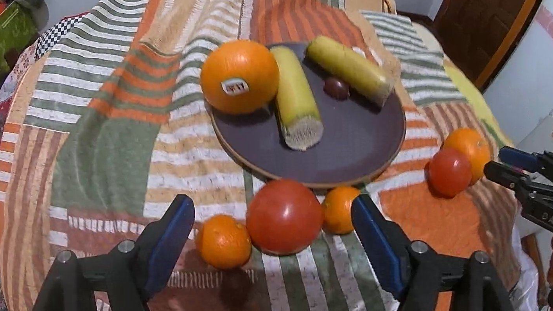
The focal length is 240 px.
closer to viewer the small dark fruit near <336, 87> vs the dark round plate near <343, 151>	The dark round plate
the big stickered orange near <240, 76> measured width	2.5 inches
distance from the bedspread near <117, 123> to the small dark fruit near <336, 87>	8.9 inches
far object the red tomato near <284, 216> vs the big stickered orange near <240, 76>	The big stickered orange
